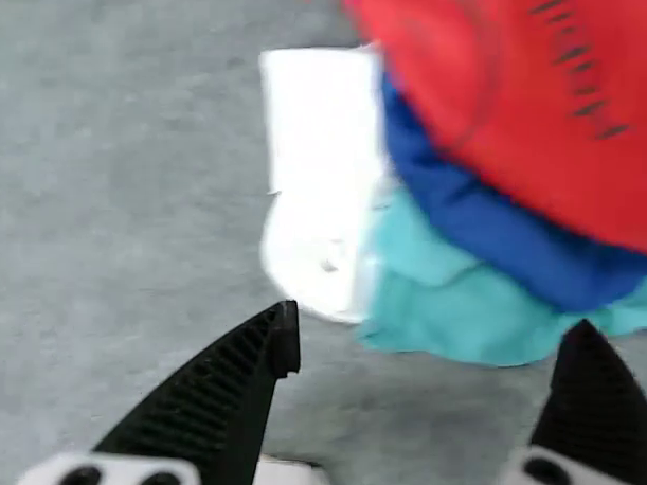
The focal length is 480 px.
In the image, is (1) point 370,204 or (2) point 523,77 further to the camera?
(1) point 370,204

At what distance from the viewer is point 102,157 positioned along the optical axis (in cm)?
24.7

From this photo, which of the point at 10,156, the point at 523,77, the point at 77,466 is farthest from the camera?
the point at 10,156

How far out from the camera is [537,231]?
0.229 m

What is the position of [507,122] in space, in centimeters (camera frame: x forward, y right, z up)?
(19.8, 7.5, 4.9)

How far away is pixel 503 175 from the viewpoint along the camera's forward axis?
0.676 feet

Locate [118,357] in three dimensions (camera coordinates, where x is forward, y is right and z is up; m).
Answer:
(0.269, -0.115, -0.064)

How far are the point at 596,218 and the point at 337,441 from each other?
0.180m

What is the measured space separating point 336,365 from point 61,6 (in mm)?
232

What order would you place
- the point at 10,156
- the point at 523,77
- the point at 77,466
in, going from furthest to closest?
the point at 10,156, the point at 523,77, the point at 77,466

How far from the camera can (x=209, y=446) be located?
0.082m

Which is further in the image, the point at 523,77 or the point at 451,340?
the point at 451,340

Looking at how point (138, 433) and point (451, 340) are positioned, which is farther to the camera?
point (451, 340)

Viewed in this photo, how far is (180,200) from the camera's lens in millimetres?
253

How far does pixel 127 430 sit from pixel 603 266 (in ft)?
0.749

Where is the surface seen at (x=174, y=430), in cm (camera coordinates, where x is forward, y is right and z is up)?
(8.5, -2.6, -3.3)

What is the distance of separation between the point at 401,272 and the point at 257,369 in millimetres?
151

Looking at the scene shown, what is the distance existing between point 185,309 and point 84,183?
8.5cm

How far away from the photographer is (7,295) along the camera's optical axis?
26.1 centimetres

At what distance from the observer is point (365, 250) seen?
10.06 inches

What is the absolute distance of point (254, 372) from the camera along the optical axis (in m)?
0.105

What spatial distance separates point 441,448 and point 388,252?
0.125 m

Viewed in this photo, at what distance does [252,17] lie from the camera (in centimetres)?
24.0
